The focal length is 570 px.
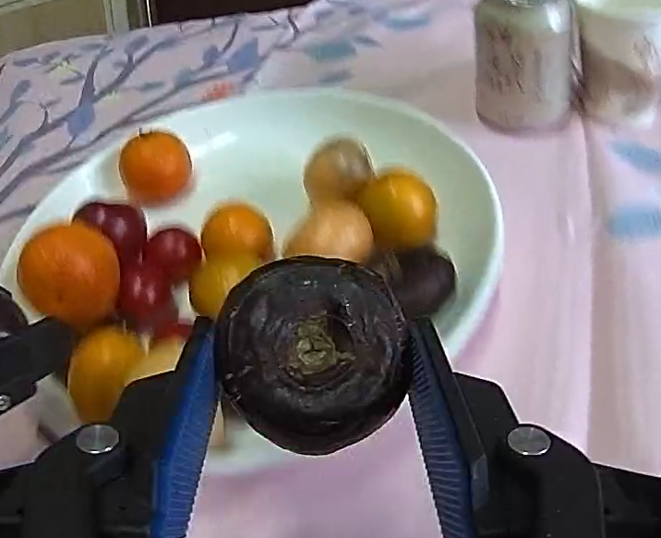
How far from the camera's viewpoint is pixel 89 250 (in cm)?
22.6

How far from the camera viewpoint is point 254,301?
0.12m

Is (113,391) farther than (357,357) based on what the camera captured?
Yes

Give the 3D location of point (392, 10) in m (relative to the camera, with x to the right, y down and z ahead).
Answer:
(0.061, -0.243, 0.497)

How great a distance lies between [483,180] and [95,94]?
37.7cm

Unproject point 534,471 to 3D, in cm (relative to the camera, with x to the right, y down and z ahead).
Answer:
(2.9, 3.0, 7.5)

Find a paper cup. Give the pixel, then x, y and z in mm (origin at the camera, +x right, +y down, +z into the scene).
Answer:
(621, 52), at (178, -125, 293)

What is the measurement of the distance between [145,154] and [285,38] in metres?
0.23

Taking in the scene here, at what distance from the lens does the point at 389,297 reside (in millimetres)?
118

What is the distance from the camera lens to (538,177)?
0.32 metres

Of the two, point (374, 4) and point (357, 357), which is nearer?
point (357, 357)

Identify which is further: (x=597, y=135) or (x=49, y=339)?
(x=597, y=135)

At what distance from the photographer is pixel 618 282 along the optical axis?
24.8cm

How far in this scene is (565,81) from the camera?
0.33 metres

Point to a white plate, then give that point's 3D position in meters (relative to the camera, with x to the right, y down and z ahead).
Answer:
(459, 167), at (0.067, -0.051, 0.286)

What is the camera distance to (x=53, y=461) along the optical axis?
2.92 inches

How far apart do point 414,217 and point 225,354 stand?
0.16 metres

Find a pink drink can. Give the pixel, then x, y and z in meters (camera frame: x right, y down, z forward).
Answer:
(524, 62), at (0.118, -0.120, 0.310)

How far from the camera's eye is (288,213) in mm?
319

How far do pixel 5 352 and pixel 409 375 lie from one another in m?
0.12
